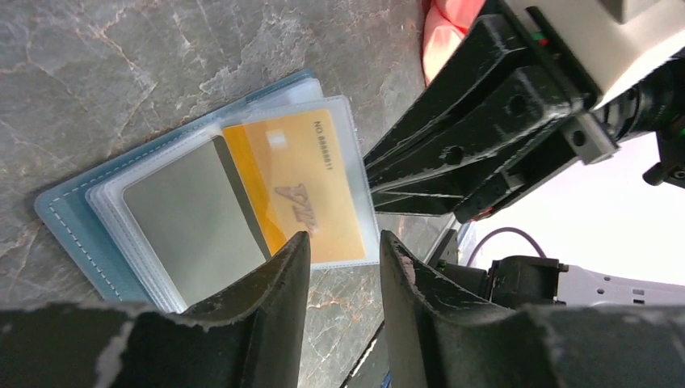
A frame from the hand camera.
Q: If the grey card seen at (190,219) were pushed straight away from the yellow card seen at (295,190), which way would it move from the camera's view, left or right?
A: Left
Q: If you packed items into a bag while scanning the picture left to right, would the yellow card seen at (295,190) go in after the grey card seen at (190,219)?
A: Yes
